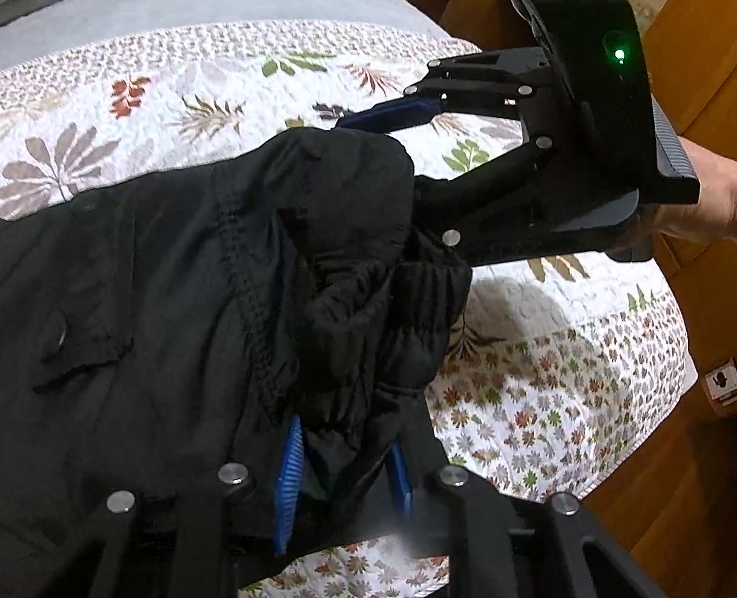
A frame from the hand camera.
Measured in 3D, the distance from pixel 124,135 to pixel 521,409 is 441 mm.
Measured in 3D, the distance from pixel 253,181 to pixel 509,471 is 240 mm.
Measured in 3D, the distance from pixel 63,158 to pixel 235,208 is 307 mm.
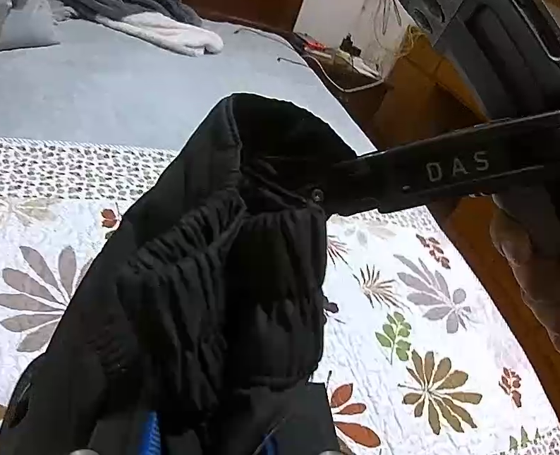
Measured in 3D, the distance from pixel 63,96 to pixel 226,39 is 842 mm.
Measured in 3D, the distance from pixel 15,362 to pixel 369,121 is 1937 mm.
Measured in 3D, the distance from pixel 335,73 to pixel 75,40 is 1189 mm.
